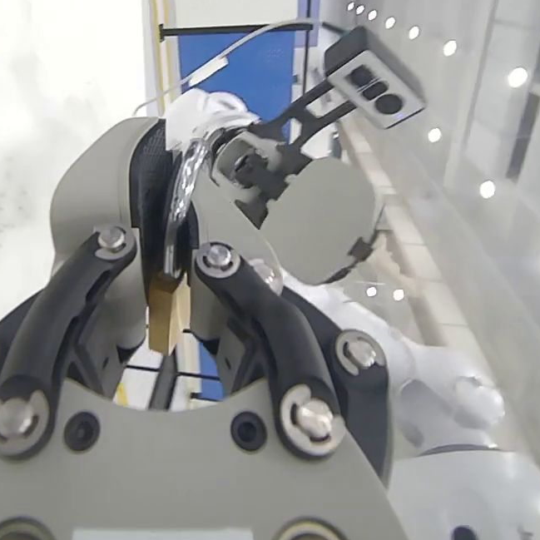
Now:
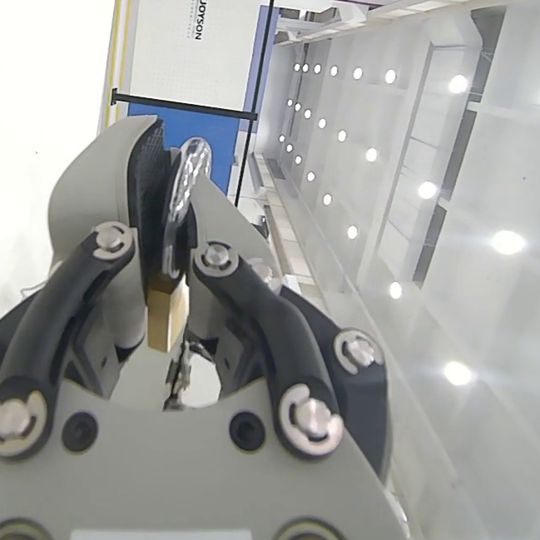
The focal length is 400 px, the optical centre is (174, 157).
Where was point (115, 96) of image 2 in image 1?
[162, 32]
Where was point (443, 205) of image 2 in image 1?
[536, 91]
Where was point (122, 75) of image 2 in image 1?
[165, 8]
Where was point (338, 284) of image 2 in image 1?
[423, 190]
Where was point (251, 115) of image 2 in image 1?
[307, 26]
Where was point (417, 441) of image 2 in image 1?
[519, 336]
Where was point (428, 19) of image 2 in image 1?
out of view
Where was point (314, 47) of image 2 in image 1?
out of view
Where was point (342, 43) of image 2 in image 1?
out of view
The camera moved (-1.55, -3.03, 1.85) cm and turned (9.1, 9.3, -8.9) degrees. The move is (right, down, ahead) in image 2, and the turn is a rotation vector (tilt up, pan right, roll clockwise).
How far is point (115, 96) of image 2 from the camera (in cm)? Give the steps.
In image 1: (162, 32)
Lens distortion: small
Without the rotation = (162, 32) rotated by (-9.1, -9.3, 8.9) degrees = (112, 92)
Parallax in y = 92 - 96 = -4 px, too small to triangulate
Depth by eye ≈ 299.3 cm
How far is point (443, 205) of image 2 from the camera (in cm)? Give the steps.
In image 1: (536, 91)
Lens distortion: too large to triangulate
Depth by eye ≈ 496.4 cm
